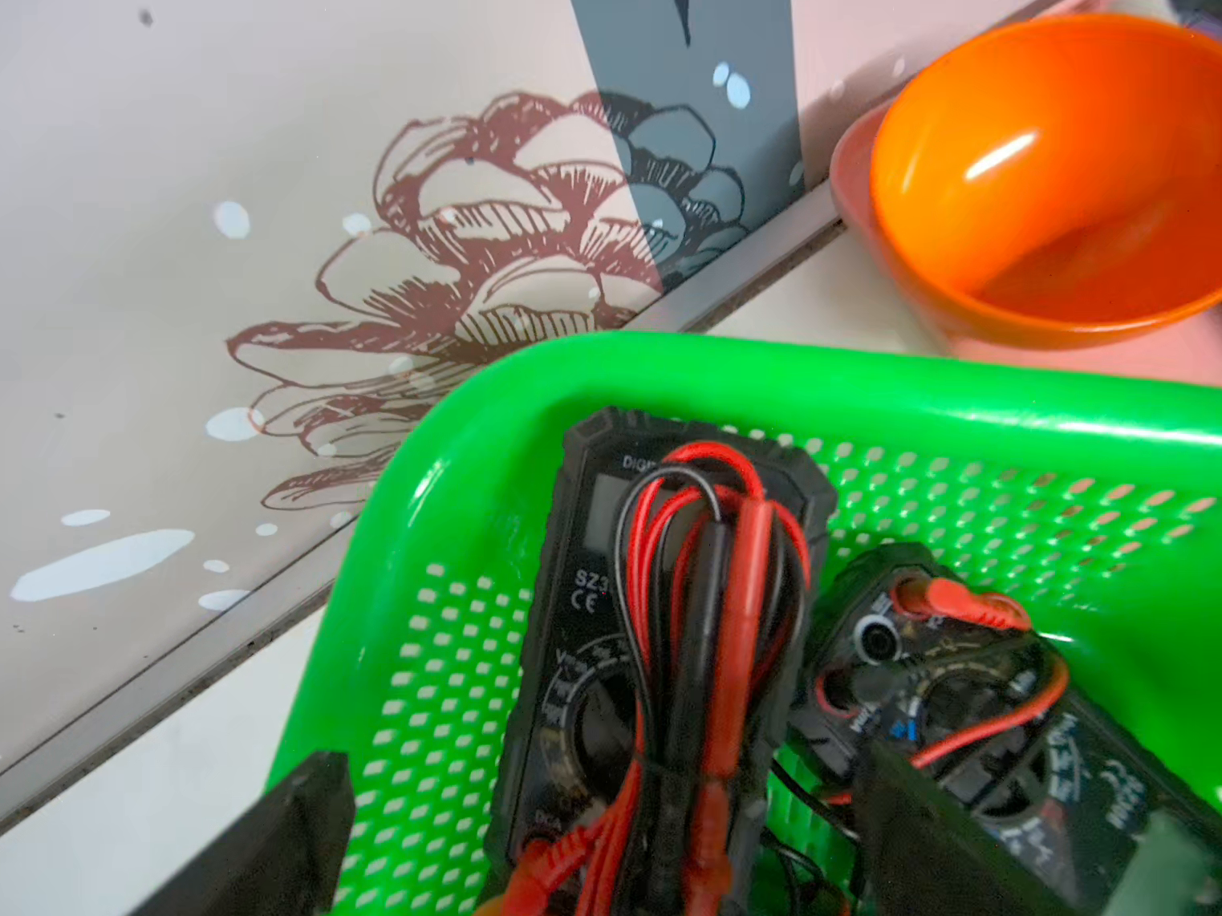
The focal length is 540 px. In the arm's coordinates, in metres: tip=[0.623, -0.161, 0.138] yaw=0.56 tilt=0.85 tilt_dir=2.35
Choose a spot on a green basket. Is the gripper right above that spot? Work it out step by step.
Green basket: pixel (1171, 515)
Spot straight below the gripper: (627, 756)
Offset right in the image ≈ 0.122 m
Offset up in the image ≈ 0.046 m
Image right, in the arm's axes = (cos(yaw), sin(yaw)) = (cos(0.56), sin(0.56)) = (0.847, 0.531)
Image up, in the arm's axes = (-sin(yaw), cos(yaw)) = (-0.531, 0.847)
Move = offset right × image right + offset up × image up = 0.122 × (0.847, 0.531) + 0.046 × (-0.531, 0.847) = (0.079, 0.104) m
New position = tip + move = (0.623, -0.161) + (0.079, 0.104) = (0.702, -0.057) m
Length of the move = √(0.079² + 0.104²) = 0.131 m
Lined up (within 0.02 m)? 0.131 ≥ 0.02, so no
